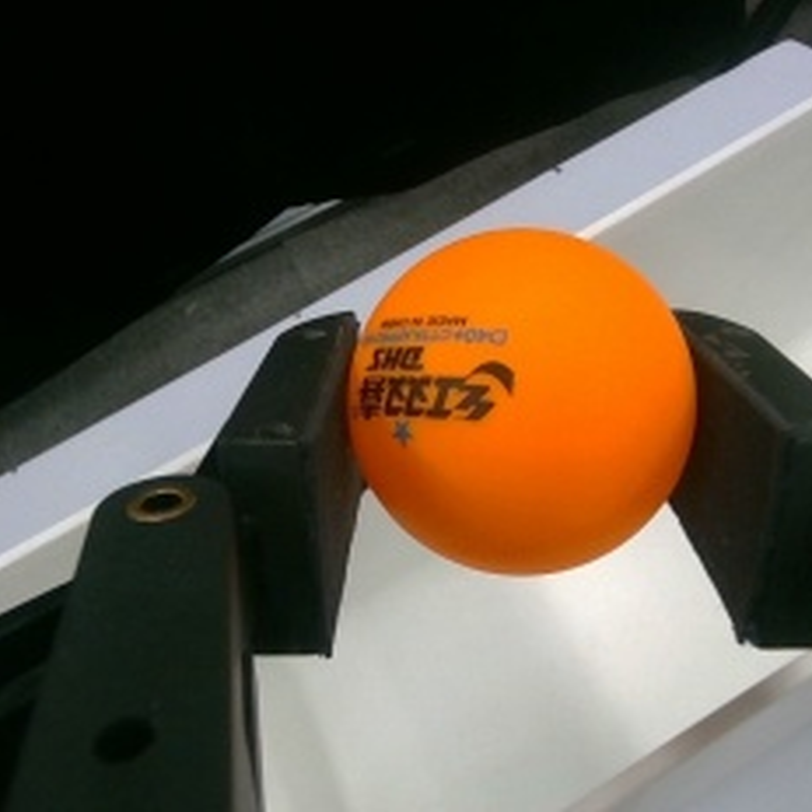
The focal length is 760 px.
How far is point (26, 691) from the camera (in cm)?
6.4
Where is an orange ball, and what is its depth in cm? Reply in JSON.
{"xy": [523, 379], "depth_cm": 8.0}
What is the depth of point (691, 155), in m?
0.307
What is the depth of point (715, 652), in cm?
20.7
